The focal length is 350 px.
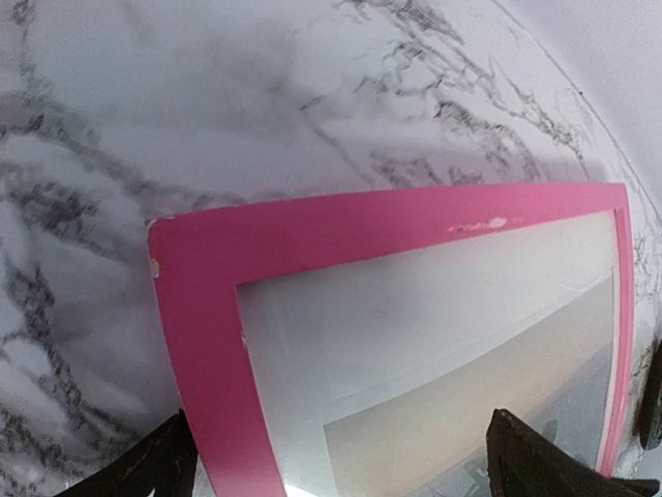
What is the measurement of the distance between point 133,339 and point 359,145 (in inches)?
4.02

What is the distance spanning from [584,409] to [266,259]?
0.912ft

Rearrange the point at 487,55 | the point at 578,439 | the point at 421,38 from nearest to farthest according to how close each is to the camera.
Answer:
1. the point at 421,38
2. the point at 487,55
3. the point at 578,439

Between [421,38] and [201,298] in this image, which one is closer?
[201,298]

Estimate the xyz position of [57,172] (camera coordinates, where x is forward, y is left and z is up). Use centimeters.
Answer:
(8.0, 8.4, 2.5)

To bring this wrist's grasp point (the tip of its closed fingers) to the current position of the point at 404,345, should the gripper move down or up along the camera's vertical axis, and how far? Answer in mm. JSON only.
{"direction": "up", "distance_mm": 20}

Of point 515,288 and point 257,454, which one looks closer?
point 257,454

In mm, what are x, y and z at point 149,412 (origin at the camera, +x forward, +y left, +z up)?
(91, 59, -49)

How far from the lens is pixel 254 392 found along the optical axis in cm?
9.0

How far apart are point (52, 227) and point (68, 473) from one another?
3.16 inches

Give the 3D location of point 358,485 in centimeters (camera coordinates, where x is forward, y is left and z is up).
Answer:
(11.7, -0.8, -9.0)

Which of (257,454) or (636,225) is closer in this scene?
(257,454)

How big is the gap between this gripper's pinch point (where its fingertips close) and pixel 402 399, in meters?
0.041

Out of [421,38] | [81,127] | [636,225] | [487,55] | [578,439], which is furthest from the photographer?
[636,225]

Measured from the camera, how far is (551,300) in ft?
0.576

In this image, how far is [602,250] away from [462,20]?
0.626 ft

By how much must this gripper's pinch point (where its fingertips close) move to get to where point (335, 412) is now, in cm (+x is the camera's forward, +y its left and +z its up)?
(1.9, 0.2, -0.1)

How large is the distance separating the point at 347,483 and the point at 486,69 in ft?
0.703

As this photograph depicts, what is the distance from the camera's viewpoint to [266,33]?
4.32 inches

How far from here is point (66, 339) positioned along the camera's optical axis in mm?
80

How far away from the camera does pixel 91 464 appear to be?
80mm

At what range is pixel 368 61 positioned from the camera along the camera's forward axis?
0.129 m

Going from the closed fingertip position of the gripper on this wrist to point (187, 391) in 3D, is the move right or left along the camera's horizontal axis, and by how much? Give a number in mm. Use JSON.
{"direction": "left", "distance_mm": 40}

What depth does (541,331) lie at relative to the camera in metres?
0.171

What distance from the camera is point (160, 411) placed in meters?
0.093

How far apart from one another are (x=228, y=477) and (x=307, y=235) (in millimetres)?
77

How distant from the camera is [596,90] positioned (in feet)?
0.811
